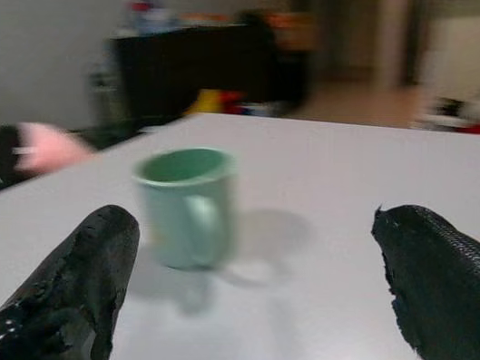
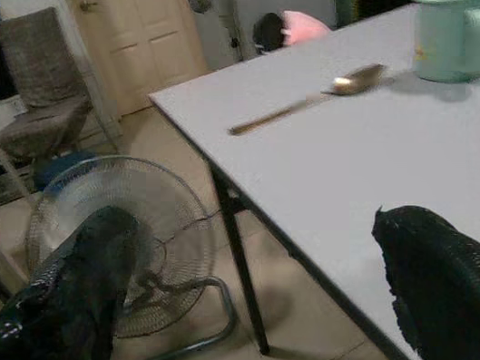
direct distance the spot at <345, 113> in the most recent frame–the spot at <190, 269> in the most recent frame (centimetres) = 63.1
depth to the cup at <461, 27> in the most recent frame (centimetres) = 34.5
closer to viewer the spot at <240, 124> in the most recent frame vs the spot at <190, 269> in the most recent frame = spot at <240, 124> in the most recent frame
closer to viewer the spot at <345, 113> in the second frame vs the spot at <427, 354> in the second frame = spot at <427, 354> in the second frame
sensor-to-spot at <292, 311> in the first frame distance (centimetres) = 26.4
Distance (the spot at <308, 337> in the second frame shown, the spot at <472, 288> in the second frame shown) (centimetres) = 92.7
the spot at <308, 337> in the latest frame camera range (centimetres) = 90.5
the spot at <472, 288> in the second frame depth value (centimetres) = 6.4
